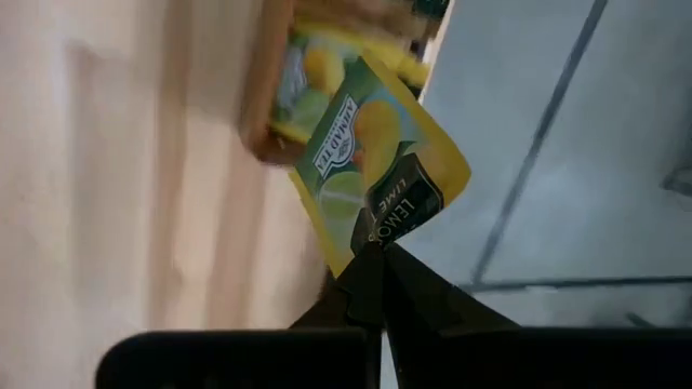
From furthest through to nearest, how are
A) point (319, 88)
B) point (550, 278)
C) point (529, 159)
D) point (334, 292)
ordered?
point (550, 278), point (529, 159), point (319, 88), point (334, 292)

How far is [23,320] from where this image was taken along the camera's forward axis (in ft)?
0.75

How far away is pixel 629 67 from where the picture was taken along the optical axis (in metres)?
1.51

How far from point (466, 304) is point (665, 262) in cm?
333.7

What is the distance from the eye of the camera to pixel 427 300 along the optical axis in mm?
68

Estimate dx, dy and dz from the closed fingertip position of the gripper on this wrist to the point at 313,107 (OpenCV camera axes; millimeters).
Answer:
(-32, -68, 87)

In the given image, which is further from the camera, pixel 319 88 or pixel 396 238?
pixel 319 88

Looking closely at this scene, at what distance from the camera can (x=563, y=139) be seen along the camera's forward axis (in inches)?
61.19

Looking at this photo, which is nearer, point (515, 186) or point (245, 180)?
point (245, 180)

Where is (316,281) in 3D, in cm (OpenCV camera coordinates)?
(-3.2, 7.7, 31.4)

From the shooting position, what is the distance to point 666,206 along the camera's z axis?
2174 mm

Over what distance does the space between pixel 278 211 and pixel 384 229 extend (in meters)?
0.17

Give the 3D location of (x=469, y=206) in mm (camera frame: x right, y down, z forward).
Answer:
(511, 50, 1518)

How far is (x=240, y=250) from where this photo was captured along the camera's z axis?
270 mm

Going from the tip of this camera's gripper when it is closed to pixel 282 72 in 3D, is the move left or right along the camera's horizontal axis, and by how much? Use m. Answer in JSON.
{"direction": "left", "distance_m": 0.048}

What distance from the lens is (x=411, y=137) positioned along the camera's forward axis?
105 mm

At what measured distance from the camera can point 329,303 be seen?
2.62 inches

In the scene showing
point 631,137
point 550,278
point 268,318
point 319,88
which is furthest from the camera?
point 550,278

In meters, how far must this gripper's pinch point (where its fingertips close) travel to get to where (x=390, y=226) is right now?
0.01

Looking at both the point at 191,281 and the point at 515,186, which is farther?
the point at 515,186

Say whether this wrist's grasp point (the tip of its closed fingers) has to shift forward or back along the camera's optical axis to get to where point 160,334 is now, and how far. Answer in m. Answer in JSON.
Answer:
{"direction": "back", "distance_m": 0.075}

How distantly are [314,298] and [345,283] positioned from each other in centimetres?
26.0

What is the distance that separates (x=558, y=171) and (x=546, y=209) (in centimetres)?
20.4

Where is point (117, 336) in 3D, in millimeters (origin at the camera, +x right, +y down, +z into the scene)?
(-175, 105, 259)

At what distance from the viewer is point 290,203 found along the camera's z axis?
27.1 centimetres

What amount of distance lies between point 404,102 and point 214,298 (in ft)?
0.79

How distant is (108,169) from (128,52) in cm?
7.0
